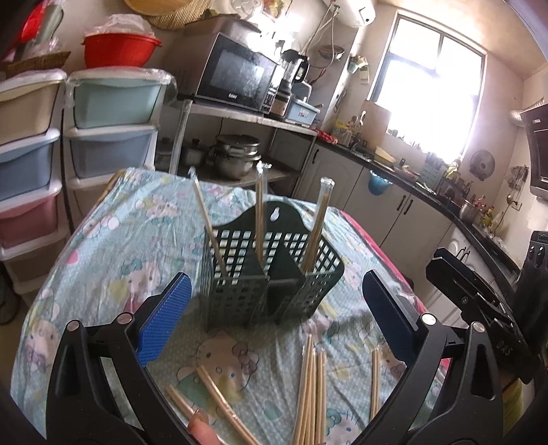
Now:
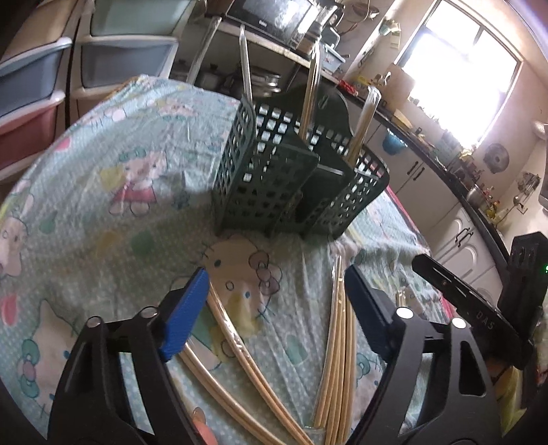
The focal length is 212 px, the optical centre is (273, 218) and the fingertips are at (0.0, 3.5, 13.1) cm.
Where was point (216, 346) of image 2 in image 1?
[212, 410]
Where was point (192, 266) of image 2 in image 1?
[190, 359]
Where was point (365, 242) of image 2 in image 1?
[339, 314]
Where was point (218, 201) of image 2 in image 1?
[205, 304]
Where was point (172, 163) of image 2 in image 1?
[164, 273]
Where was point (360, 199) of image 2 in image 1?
[320, 289]
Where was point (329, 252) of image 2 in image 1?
[301, 331]
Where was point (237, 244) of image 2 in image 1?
[222, 340]
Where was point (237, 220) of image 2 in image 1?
[221, 320]
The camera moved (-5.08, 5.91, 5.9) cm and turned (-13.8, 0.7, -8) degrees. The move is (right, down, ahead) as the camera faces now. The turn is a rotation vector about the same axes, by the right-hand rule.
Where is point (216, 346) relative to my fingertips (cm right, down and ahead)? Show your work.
Same point in image 1: (212, 410)
Lens distortion: too large to triangulate
Estimated depth ≈ 13.2 cm
Right of the camera ≈ -4.2 cm
Down from the camera ≈ 9.4 cm
Offset = (right, down, depth) − fingertips = (-4.2, 9.4, 13.2) − (0.0, 3.5, 13.1) = (-4.2, 5.9, 0.1) cm
Between the fingers? no
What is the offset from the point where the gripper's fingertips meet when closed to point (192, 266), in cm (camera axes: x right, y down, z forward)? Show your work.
Same point in image 1: (190, 359)
Lens distortion: too large to triangulate
Estimated depth ≈ 16.9 cm
Right of the camera ≈ -6.9 cm
Down from the camera ≈ 4.1 cm
Offset = (right, down, depth) − fingertips = (-6.9, 4.1, 16.9) − (0.0, 3.5, 13.1) = (-6.9, 0.6, 3.8) cm
Between the fingers? no
